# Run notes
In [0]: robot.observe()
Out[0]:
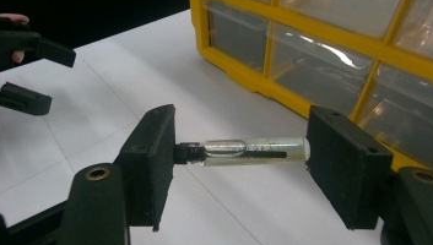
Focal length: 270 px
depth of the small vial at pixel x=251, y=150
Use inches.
3 inches
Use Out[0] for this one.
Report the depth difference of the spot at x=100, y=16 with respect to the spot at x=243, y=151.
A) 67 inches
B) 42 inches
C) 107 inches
B) 42 inches
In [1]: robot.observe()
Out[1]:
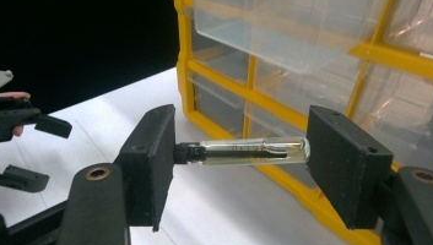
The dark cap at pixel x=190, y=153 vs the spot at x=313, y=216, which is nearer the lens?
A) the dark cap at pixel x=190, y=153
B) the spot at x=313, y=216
A) the dark cap at pixel x=190, y=153
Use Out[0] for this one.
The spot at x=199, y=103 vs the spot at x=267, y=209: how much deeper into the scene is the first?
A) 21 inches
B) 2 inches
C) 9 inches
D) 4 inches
D) 4 inches
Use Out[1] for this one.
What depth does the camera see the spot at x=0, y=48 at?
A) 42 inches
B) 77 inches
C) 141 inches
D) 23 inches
A) 42 inches
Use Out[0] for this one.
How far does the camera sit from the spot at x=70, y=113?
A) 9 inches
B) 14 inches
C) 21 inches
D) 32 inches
B) 14 inches
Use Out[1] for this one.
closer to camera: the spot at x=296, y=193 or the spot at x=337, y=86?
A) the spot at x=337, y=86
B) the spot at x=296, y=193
A) the spot at x=337, y=86
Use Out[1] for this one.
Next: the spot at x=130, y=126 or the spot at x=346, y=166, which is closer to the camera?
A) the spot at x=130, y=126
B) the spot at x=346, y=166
B) the spot at x=346, y=166
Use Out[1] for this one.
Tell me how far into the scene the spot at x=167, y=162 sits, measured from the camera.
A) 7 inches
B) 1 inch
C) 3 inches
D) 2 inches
C) 3 inches
